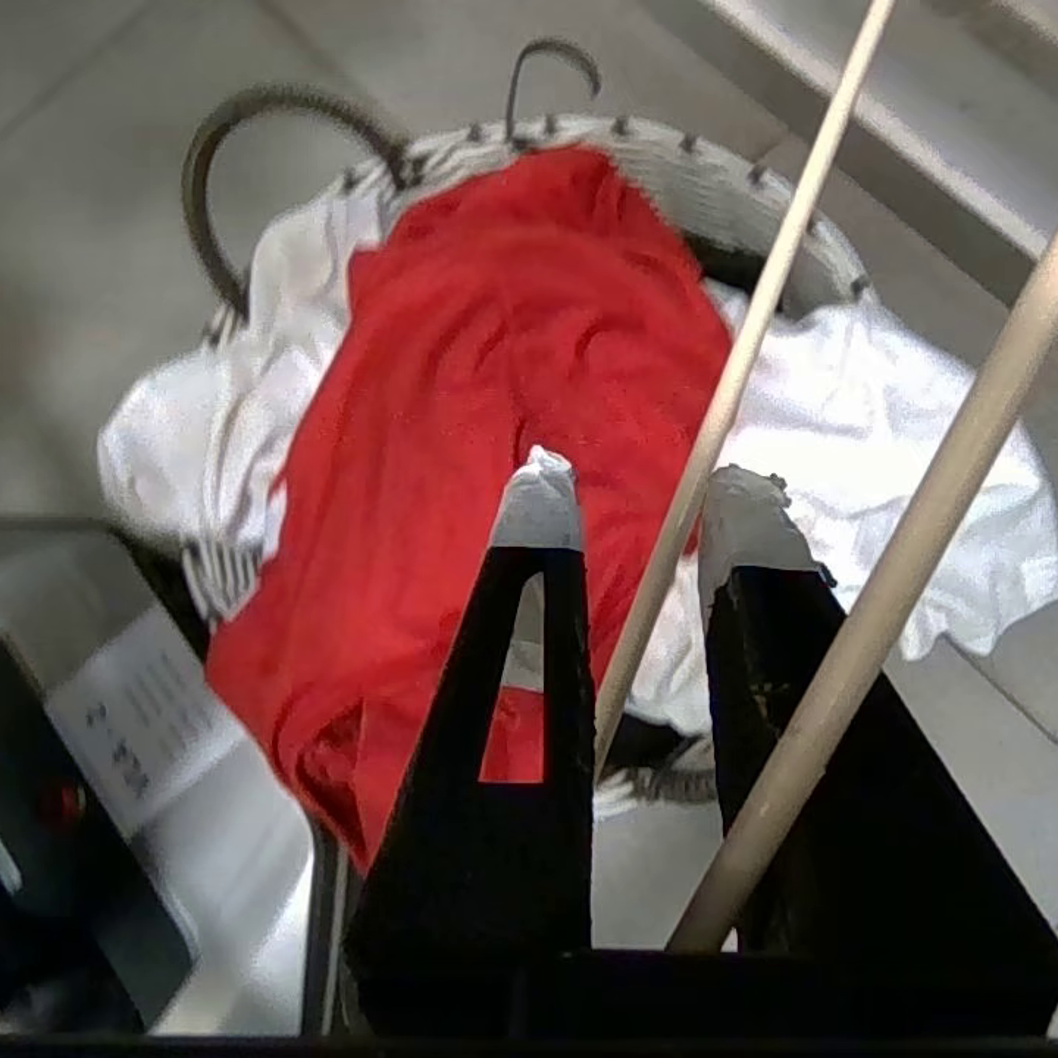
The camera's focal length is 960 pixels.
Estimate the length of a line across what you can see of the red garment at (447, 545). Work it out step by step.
Physical size: about 37.5 cm
Opposite edges: (337, 832), (598, 154)
Apparent size = sqrt((598 - 337)^2 + (832 - 154)^2) = 727 px
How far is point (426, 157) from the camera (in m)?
0.551
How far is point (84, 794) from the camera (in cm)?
59.8
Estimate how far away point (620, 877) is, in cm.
76.6
